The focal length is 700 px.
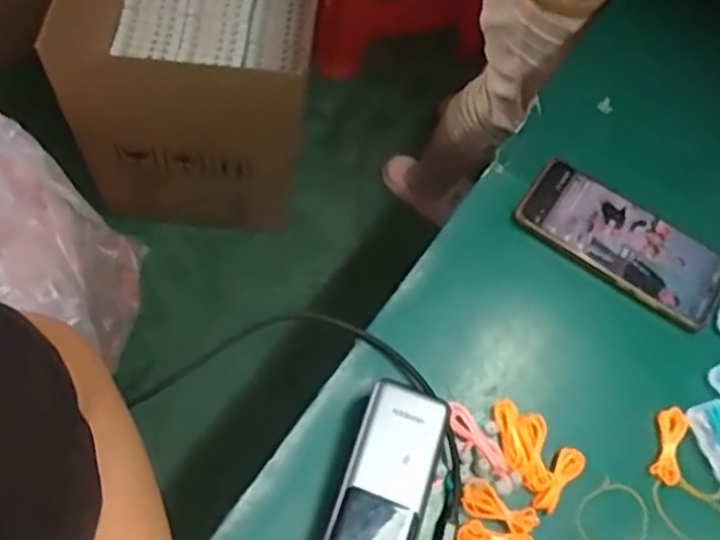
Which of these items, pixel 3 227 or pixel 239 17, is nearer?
pixel 3 227

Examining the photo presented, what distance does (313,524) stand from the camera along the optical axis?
0.498 m

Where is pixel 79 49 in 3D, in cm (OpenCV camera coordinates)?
(-43.6, -34.3, 101.3)

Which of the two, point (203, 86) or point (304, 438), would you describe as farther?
point (203, 86)

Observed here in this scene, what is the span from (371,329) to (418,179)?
3.025 feet

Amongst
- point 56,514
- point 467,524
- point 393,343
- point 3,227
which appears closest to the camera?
point 56,514

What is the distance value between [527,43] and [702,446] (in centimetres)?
52.2

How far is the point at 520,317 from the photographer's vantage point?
580 mm

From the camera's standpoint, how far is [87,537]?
0.904 feet

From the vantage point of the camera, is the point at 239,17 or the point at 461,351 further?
the point at 239,17

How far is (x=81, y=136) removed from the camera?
3.851 ft

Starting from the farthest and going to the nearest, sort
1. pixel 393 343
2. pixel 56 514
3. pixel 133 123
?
pixel 133 123 → pixel 393 343 → pixel 56 514

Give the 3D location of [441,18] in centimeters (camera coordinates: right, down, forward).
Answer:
(17.7, -55.1, 150.3)

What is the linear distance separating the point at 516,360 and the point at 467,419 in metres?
0.070

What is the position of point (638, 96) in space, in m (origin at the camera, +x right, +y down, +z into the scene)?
(0.263, -0.167, 0.682)

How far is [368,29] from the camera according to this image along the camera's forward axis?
4.898 feet

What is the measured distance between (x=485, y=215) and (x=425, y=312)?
0.098m

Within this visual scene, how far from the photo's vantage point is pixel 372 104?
64.83 inches

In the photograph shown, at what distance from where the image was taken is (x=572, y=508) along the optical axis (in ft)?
1.761

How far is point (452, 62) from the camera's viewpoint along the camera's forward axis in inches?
62.66

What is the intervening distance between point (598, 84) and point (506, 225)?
0.616 feet

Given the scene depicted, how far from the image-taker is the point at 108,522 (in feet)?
1.076

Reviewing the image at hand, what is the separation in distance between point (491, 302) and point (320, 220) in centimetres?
89.0
